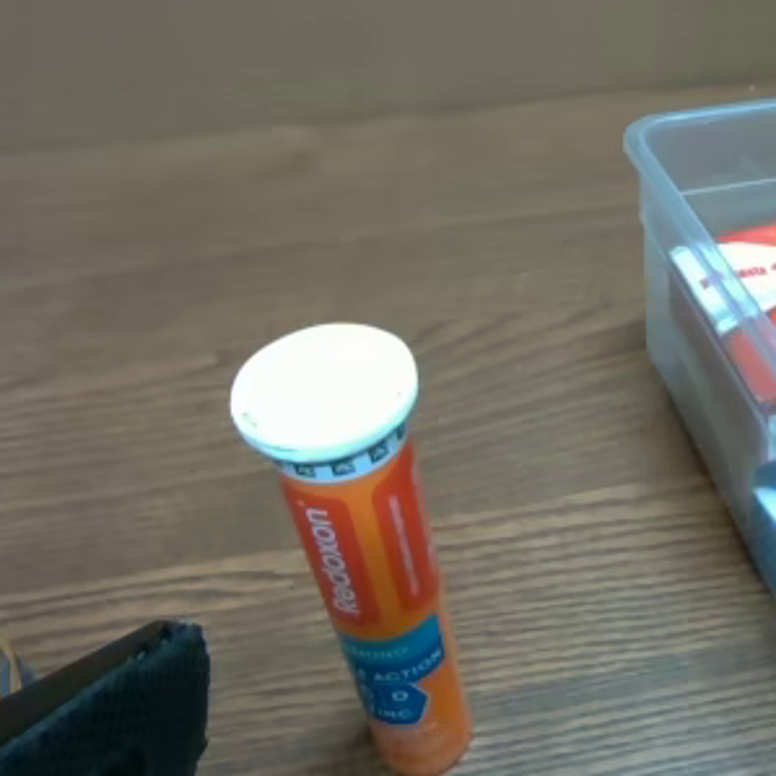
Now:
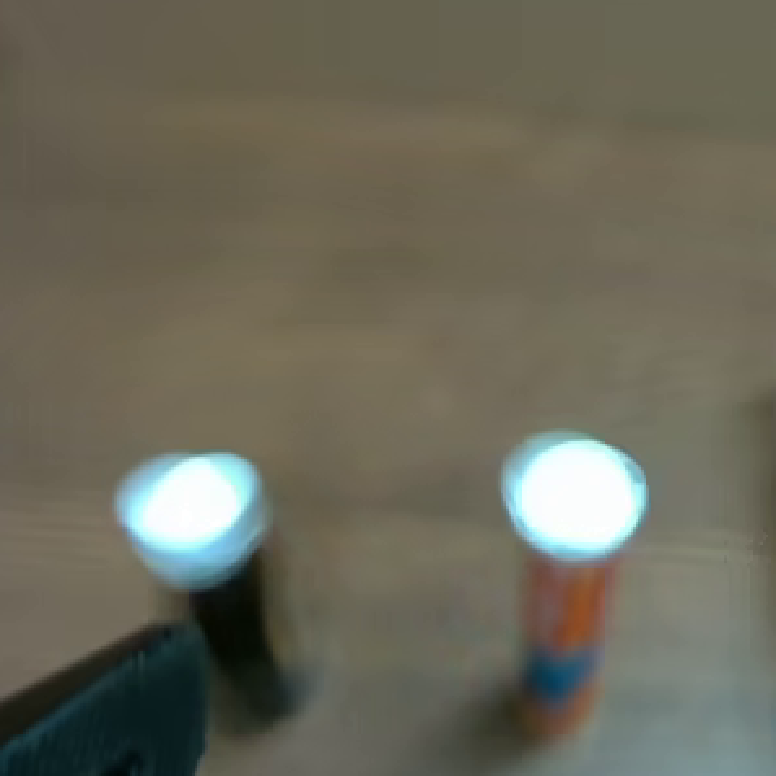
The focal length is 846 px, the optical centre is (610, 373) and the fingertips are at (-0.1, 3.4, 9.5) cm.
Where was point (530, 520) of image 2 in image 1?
[258, 427]
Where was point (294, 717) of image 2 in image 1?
out of view
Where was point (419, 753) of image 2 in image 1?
out of view
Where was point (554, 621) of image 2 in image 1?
[346, 581]
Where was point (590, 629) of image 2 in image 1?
[405, 589]
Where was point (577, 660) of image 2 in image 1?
[409, 645]
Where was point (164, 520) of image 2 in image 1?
out of view
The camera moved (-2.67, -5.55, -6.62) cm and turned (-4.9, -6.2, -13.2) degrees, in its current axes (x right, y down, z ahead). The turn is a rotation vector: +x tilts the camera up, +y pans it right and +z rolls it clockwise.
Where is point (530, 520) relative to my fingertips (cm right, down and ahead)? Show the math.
In image 1: (258, 427)
Lens distortion: small
Without the rotation = (258, 427) rotated by (4.9, 6.2, 13.2) degrees = (365, 286)
Parallax in y = 286 - 520 = -234 px
Pixels from centre = 286 - 373 = -87 px
Depth = (focal length * move down - pixels from centre * move ahead) / parallax = (846 * (-5.55) - (-87) * (-6.62)) / (-234) = (-4695.3 - 575.94) / (-234) = -5271.24 / (-234) = 22.5 cm
Right of the camera = (x - centre x) * depth / focal length = (530 - 610) * 22.5 / 846 = -2.1 cm
Down from the camera = (y - centre y) * depth / focal length = (520 - 373) * 22.5 / 846 = 3.9 cm
Offset = (right, down, depth) - fingertips = (-2.1, 3.9, 22.5) - (-0.1, 3.4, 9.5) = (-2.0, 0.5, 13.0) cm
Between the fingers? no
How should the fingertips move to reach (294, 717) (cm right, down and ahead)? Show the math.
In image 1: out of view, so can't triangulate
Depth ≈ 31.3 cm
Right of the camera = (x - centre x) * depth / focal length = (294 - 610) * 31.3 / 846 = -11.7 cm
Down from the camera = (y - centre y) * depth / focal length = (717 - 373) * 31.3 / 846 = 12.7 cm
Offset = (right, down, depth) - fingertips = (-11.7, 12.7, 31.3) - (-0.1, 3.4, 9.5) = (-11.6, 9.3, 21.8) cm
Between the fingers? no
